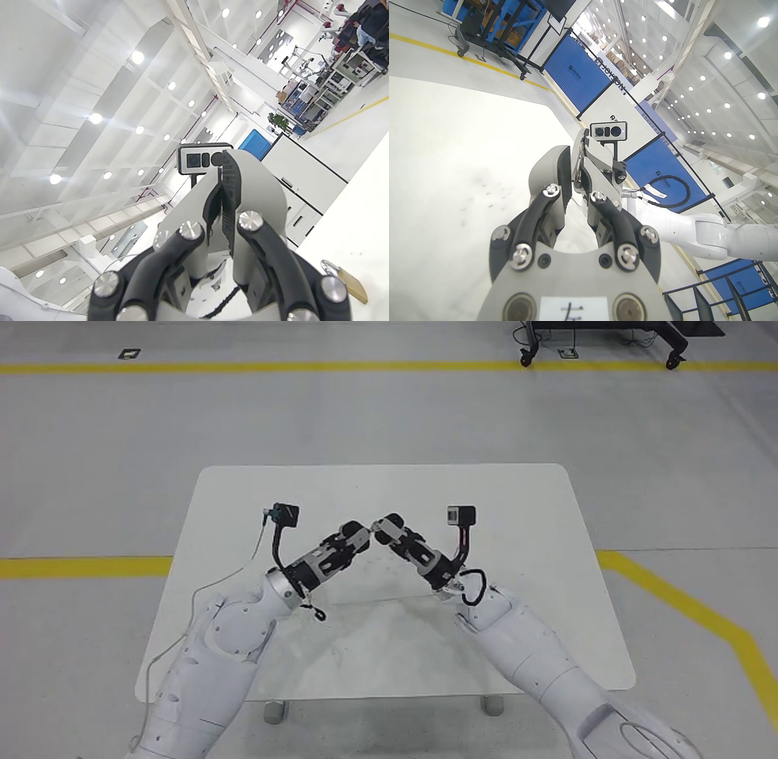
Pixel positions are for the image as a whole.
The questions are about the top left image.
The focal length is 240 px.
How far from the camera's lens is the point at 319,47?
599.3 cm

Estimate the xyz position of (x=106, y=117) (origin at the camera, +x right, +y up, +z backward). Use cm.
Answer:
(-160.6, 81.0, -444.3)

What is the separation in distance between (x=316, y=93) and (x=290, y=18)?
7.791 ft

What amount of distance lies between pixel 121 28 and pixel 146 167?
156.23 inches

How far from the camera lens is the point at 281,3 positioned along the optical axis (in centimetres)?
635.3

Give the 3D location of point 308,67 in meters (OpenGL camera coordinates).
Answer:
(3.003, 2.428, -5.880)

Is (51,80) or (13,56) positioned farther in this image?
(51,80)

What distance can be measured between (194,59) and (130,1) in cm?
250.2

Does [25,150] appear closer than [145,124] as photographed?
Yes

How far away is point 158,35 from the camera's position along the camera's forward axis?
433.6 centimetres

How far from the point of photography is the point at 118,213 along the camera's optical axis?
22.183 feet

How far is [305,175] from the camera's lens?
2.210 meters

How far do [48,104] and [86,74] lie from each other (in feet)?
2.153

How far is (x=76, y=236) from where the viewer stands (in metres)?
5.476

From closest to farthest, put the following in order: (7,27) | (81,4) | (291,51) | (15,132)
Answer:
(7,27)
(81,4)
(15,132)
(291,51)

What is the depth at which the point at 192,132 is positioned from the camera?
709.1cm

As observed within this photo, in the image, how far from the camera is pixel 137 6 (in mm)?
3274

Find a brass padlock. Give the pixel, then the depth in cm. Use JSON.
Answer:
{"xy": [355, 289], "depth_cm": 28.9}
